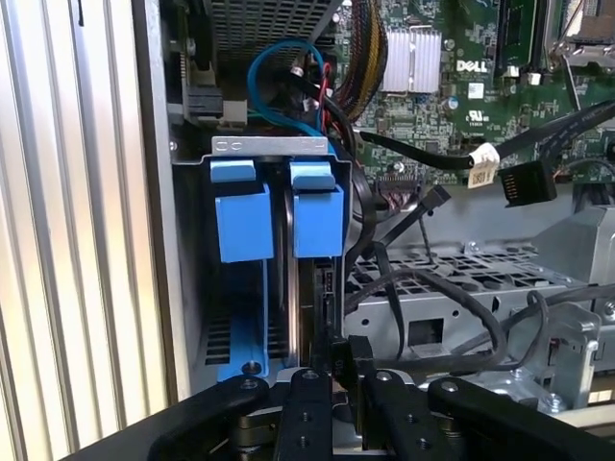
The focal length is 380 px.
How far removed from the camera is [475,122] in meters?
0.301

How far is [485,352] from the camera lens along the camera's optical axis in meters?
0.235

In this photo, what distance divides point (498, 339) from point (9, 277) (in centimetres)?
34.8

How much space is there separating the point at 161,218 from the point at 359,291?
133 mm

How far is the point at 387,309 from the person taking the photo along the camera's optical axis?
0.759 ft

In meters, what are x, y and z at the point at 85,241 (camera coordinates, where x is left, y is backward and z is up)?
(0.169, -0.286, -0.005)

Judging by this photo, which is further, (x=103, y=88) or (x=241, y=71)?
(x=103, y=88)

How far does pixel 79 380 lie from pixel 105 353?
0.031 metres

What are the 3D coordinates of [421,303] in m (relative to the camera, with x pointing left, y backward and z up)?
(-0.070, -0.236, -0.042)

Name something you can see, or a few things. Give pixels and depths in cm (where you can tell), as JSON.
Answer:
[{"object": "disk", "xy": [306, 308], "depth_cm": 16.5}, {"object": "small black cable plug", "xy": [350, 353]}]

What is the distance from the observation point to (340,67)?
265 millimetres

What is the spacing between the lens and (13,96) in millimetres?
257

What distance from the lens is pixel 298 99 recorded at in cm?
21.5

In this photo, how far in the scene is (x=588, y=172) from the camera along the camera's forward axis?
0.332m

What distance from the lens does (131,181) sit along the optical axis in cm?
28.3

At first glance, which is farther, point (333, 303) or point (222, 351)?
point (222, 351)

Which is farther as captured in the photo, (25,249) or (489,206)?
(489,206)

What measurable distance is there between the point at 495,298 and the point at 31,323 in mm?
340
